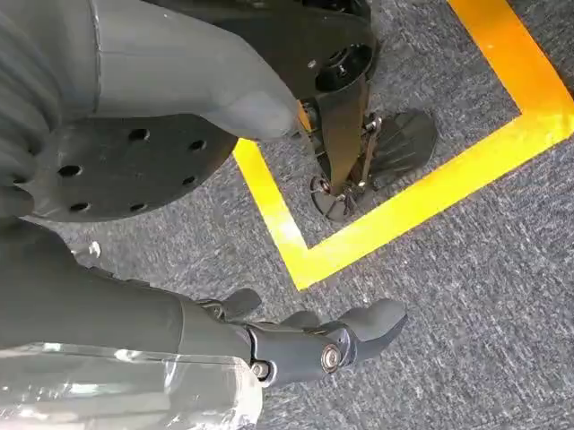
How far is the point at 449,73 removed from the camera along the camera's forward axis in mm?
587

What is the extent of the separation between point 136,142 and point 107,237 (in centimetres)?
96.4

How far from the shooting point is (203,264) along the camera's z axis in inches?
33.71

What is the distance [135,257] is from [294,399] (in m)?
0.522

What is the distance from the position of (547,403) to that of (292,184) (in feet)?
1.707

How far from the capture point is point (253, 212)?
31.00 inches

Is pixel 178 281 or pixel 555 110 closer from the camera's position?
pixel 555 110

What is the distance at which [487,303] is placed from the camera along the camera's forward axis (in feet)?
1.812

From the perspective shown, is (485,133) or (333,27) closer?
(333,27)

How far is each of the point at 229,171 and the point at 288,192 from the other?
6.10 inches

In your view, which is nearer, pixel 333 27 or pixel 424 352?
pixel 333 27

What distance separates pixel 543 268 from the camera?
516mm

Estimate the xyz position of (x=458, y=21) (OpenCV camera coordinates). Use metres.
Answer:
(0.262, -0.295, 0.581)

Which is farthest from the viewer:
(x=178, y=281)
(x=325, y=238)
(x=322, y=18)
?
(x=178, y=281)

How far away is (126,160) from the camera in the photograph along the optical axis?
17.7cm

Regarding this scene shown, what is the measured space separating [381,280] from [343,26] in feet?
1.561

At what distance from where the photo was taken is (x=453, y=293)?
578mm

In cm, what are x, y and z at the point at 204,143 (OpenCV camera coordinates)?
(-4.1, -3.5, 19.5)

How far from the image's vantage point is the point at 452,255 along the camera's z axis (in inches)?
22.85

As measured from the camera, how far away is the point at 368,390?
2.131ft

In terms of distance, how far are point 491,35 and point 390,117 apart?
182 millimetres

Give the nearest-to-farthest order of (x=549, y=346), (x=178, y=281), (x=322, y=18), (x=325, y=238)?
(x=322, y=18) < (x=549, y=346) < (x=325, y=238) < (x=178, y=281)

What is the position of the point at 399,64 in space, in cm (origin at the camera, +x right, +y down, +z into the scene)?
(18.5, -24.8, 63.0)
